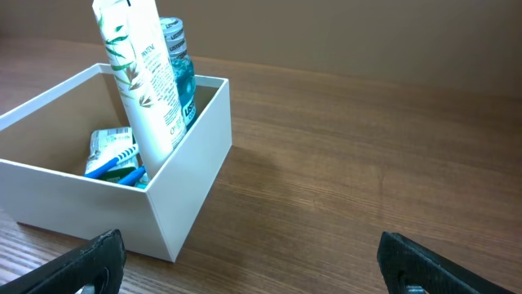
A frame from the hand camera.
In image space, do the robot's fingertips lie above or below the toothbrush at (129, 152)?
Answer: The robot's fingertips appear below the toothbrush at (129, 152) in the picture.
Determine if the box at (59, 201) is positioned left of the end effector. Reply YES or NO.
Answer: YES.
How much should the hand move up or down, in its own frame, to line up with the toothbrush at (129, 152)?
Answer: Move the gripper 68 mm down.
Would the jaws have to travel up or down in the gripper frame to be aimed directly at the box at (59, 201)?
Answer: It's down in the gripper's frame.
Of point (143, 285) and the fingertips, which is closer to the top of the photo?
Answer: The fingertips are closer to the top edge than point (143, 285).
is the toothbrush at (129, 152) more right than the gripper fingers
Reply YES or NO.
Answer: NO.
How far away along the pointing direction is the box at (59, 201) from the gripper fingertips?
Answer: 108 mm along the approach axis.
